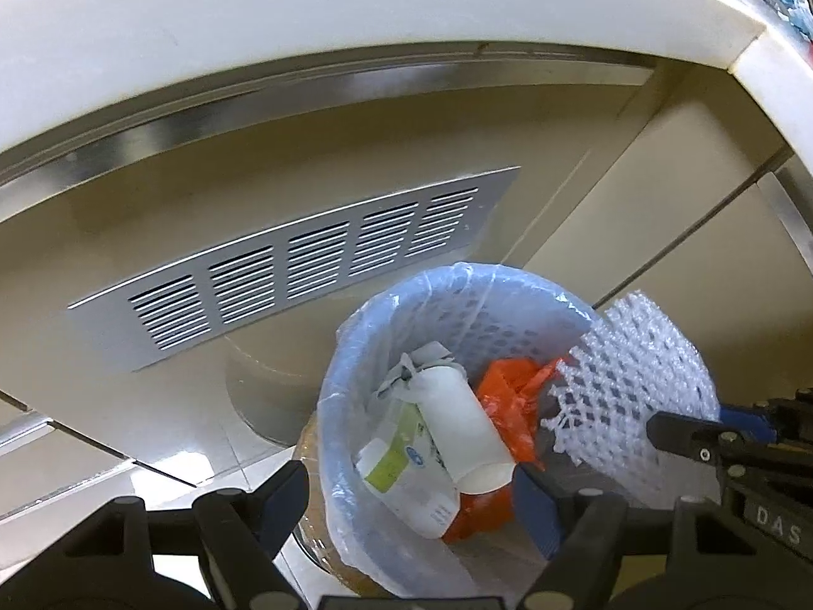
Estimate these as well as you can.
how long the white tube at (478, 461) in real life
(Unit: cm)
10.6 cm.
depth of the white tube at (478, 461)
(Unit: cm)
31.4 cm.
